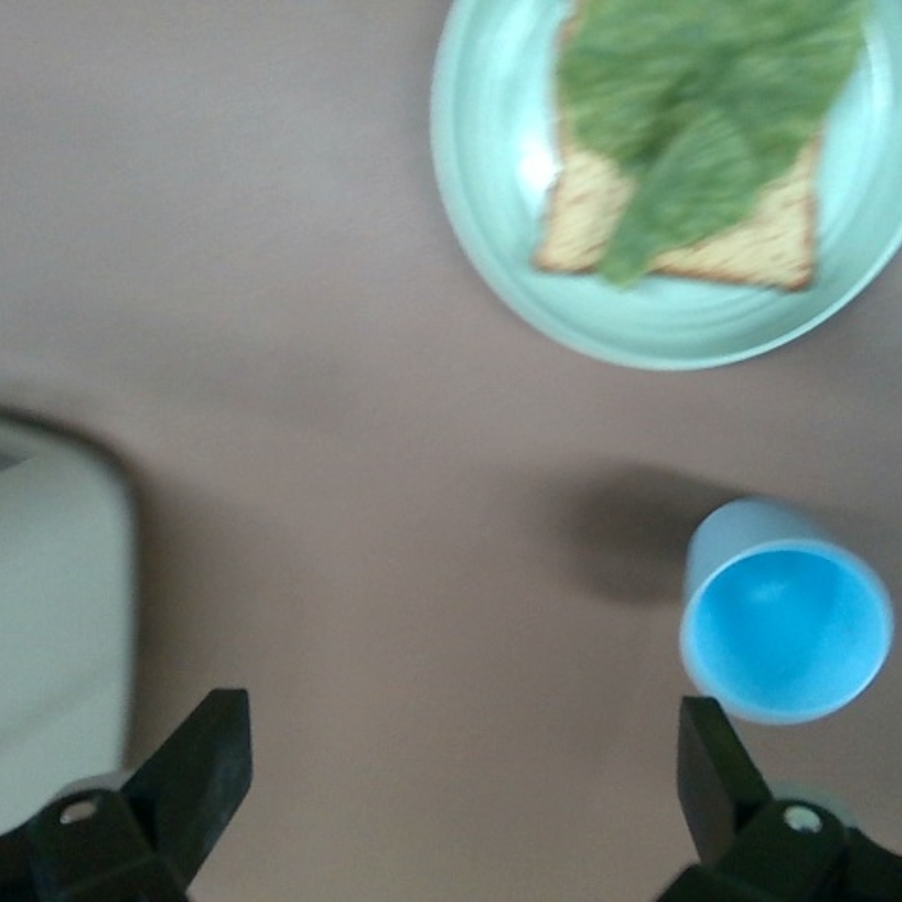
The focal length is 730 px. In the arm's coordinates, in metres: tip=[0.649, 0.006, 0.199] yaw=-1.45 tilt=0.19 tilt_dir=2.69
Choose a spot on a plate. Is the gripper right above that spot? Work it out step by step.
Plate: pixel (891, 121)
Where the gripper would land: (533, 483)
Gap right in the image ≈ 0.146 m
Gap up in the image ≈ 0.158 m
Image right, in the arm's axes = (cos(yaw), sin(yaw)) = (cos(-1.45), sin(-1.45)) = (0.121, -0.993)
Image up, in the arm's axes = (-sin(yaw), cos(yaw)) = (0.993, 0.121)
Move = gap right · image right + gap up · image up = 0.146 · (0.121, -0.993) + 0.158 · (0.993, 0.121) = (0.175, -0.126) m
Goal = tip + move = (0.649, 0.006) + (0.175, -0.126) = (0.824, -0.120) m
Length of the move = √(0.175² + (-0.126)²) = 0.216 m
Lined up (within 0.02 m)? 0.216 ≥ 0.02, so no
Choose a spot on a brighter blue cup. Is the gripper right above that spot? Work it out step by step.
Brighter blue cup: pixel (788, 624)
Where the gripper would land: (533, 483)
Gap right in the image ≈ 0.120 m
Gap up in the image ≈ -0.060 m
Image right, in the arm's axes = (cos(yaw), sin(yaw)) = (cos(-1.45), sin(-1.45)) = (0.121, -0.993)
Image up, in the arm's axes = (-sin(yaw), cos(yaw)) = (0.993, 0.121)
Move = gap right · image right + gap up · image up = 0.120 · (0.121, -0.993) + (-0.060) · (0.993, 0.121) = (-0.045, -0.126) m
Goal = tip + move = (0.649, 0.006) + (-0.045, -0.126) = (0.604, -0.120) m
Length of the move = √((-0.045)² + (-0.126)²) = 0.134 m
Lined up (within 0.02 m)? 0.134 ≥ 0.02, so no
